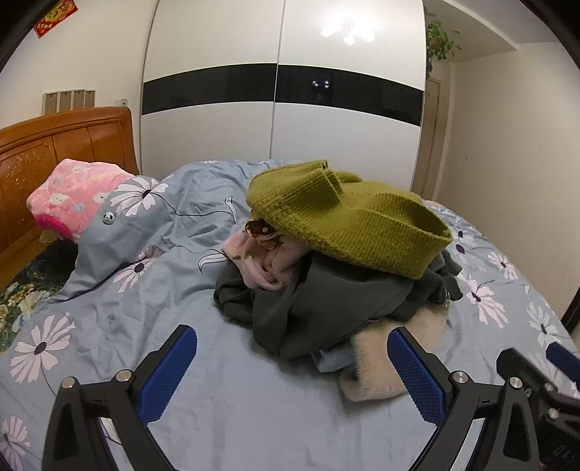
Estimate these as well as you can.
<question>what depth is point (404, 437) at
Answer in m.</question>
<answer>0.2</answer>
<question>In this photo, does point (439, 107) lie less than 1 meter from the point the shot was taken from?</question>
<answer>nope</answer>
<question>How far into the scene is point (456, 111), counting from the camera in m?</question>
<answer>2.1</answer>
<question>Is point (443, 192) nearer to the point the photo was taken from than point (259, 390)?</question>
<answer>nope</answer>
